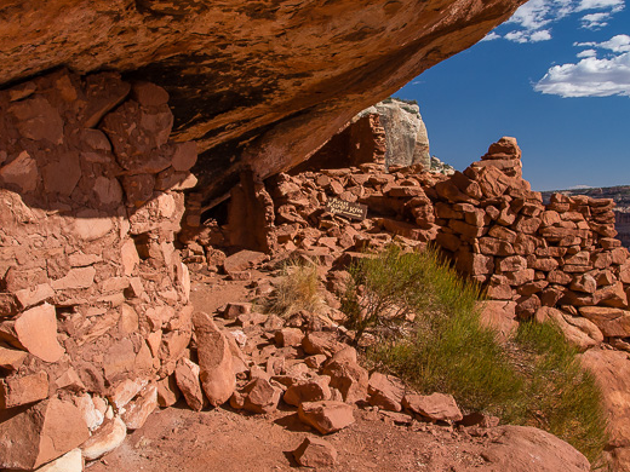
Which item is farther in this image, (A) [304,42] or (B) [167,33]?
(A) [304,42]

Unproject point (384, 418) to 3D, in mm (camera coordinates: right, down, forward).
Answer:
(443, 1153, 3776)

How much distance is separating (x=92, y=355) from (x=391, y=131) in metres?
15.4

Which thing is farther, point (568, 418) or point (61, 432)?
point (568, 418)

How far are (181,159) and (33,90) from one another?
96 centimetres

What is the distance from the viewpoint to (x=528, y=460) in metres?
3.37

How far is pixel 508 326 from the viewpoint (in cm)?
661

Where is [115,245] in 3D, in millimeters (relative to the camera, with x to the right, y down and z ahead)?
(-1140, 50, 3422)

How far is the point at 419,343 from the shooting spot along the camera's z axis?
4.68 meters

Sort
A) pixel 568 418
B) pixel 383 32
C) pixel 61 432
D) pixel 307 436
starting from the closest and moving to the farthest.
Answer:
pixel 61 432
pixel 307 436
pixel 383 32
pixel 568 418

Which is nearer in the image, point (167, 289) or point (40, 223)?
point (40, 223)

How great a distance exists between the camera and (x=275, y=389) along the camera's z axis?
149 inches

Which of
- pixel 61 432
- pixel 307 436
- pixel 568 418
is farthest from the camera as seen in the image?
pixel 568 418

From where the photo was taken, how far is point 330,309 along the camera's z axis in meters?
5.38

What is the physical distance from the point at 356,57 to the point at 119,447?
10.1ft

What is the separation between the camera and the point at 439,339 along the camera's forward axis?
4.74 meters

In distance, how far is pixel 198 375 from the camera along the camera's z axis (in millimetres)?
3767

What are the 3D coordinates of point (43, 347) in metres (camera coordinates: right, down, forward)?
(-1.33, 0.55, 2.96)

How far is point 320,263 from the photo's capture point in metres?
6.88

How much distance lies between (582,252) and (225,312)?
182 inches

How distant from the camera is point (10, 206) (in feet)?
9.47

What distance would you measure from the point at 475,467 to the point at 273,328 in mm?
2053

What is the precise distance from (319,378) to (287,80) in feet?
7.49
